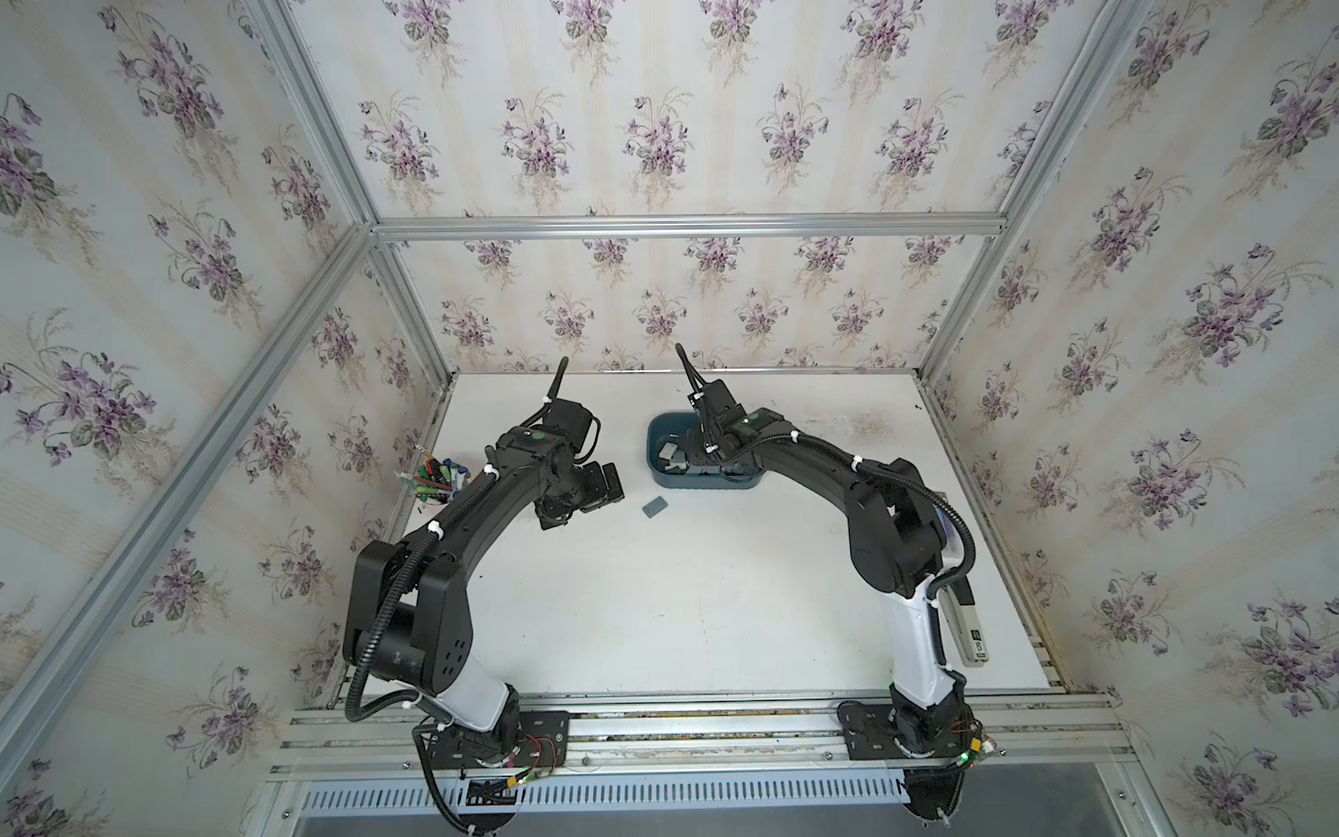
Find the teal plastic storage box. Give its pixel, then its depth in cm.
(667, 468), 102.8 cm
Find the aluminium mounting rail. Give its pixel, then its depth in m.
(710, 734), 0.754 m
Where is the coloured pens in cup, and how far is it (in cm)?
(432, 482), 88.7 cm
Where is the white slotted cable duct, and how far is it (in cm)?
(330, 799), 69.4 cm
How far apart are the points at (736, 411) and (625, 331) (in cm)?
48.1
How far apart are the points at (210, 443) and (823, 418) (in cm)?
103.3
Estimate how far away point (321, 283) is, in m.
0.805
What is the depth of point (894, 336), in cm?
118.6
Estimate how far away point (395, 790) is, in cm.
70.1
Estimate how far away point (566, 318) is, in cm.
114.3
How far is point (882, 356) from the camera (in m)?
1.246
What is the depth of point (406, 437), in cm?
110.3
